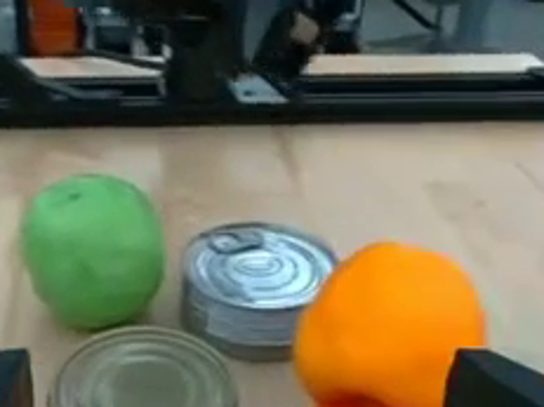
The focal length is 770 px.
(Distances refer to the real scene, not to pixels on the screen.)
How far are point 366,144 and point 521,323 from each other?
0.797ft

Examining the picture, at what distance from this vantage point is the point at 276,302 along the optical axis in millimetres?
390

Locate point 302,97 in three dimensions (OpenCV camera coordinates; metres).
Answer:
(0.024, -0.092, 0.687)

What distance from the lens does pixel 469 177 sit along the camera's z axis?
60.4cm

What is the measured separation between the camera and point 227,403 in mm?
305

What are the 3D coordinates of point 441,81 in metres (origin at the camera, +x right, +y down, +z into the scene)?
(0.153, -0.112, 0.744)

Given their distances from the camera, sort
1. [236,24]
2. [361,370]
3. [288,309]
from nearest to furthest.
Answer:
1. [361,370]
2. [236,24]
3. [288,309]

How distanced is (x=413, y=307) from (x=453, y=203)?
0.989 ft

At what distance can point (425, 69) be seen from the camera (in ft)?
2.53

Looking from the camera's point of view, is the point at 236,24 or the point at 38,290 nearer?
the point at 236,24

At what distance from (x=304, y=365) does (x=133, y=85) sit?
44.3cm

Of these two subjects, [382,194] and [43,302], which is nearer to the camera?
[43,302]

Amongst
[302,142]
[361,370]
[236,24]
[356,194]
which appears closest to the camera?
[361,370]

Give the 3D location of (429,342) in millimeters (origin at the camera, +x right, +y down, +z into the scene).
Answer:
(54, 49, 277)

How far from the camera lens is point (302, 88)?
2.324 ft

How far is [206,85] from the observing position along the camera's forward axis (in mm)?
659

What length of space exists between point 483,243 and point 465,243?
12 millimetres

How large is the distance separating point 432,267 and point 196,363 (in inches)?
4.15

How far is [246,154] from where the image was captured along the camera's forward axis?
0.62 metres

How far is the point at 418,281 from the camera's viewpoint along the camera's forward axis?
0.939 ft

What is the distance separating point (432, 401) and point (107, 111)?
437 millimetres

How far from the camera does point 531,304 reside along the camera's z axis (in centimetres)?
45.9
